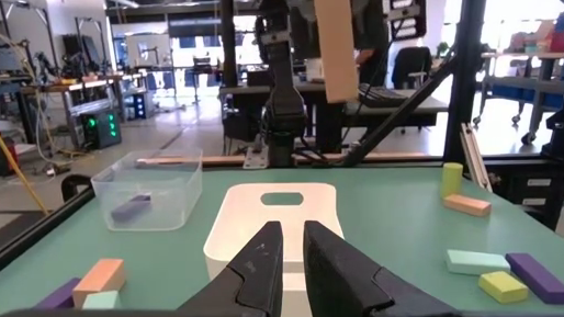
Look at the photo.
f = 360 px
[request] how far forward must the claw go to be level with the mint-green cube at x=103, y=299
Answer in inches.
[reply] 7.4 in
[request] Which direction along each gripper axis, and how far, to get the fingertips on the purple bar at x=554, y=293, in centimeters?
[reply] 28.0 cm to the right, 16.6 cm down, 19.2 cm forward
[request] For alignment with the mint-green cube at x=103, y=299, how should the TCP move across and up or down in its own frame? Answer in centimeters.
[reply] 16.2 cm to the left, 17.1 cm down
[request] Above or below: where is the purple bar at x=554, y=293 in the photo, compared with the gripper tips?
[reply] below
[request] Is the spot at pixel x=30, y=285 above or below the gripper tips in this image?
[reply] below
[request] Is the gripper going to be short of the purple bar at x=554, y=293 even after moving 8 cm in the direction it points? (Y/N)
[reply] Y
